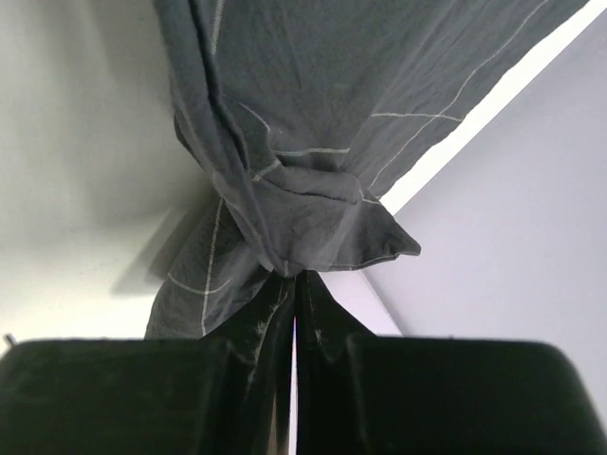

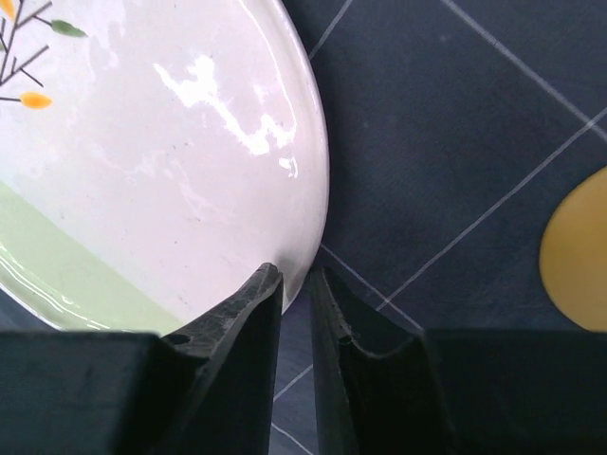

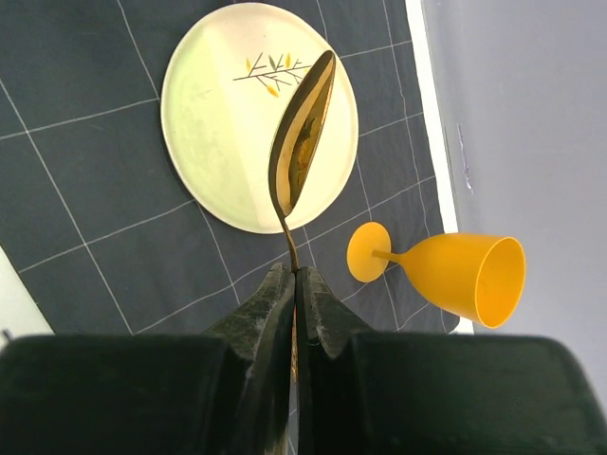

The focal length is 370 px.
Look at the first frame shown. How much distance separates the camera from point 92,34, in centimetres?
8.0 centimetres

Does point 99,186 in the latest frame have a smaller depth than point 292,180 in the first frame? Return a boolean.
false

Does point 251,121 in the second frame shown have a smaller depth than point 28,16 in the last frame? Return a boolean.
true

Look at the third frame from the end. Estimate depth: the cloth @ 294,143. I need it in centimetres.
13.0 centimetres

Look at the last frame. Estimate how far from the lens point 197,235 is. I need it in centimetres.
33.1 centimetres

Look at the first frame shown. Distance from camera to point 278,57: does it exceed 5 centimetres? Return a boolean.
true

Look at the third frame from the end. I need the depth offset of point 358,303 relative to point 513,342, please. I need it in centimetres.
49.1 centimetres

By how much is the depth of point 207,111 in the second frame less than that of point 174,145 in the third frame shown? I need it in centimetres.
16.6 centimetres

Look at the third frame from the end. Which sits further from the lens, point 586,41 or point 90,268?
point 586,41

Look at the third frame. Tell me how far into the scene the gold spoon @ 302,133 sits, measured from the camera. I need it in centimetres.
11.8 centimetres

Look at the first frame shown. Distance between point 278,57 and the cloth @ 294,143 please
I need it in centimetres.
3.2 centimetres

